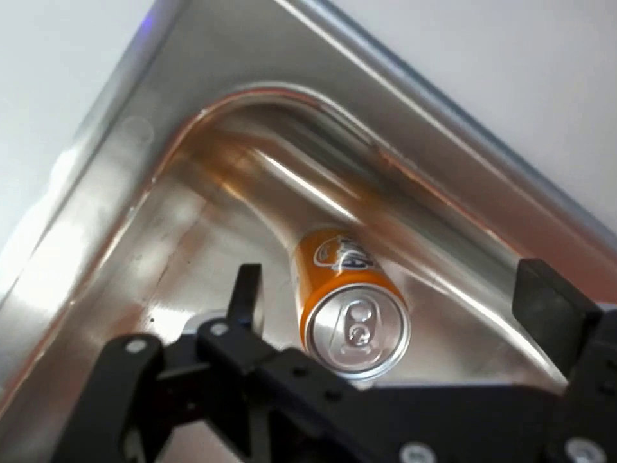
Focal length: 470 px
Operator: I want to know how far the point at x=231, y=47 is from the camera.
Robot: Its depth is about 18.0 centimeters.
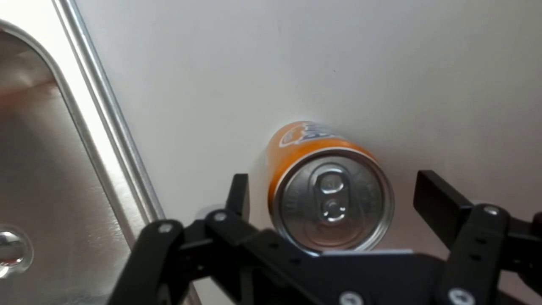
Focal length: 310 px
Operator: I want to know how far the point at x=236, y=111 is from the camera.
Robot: Its depth is about 23.1 centimeters.
